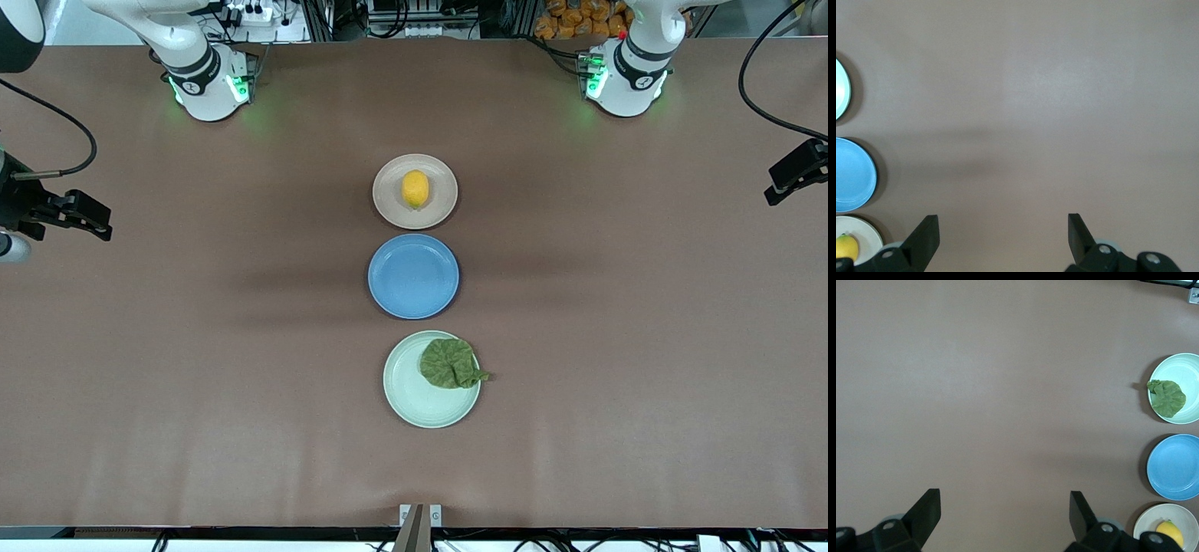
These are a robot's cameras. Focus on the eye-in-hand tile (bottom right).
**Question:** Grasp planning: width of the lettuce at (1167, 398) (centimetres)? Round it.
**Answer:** about 9 cm

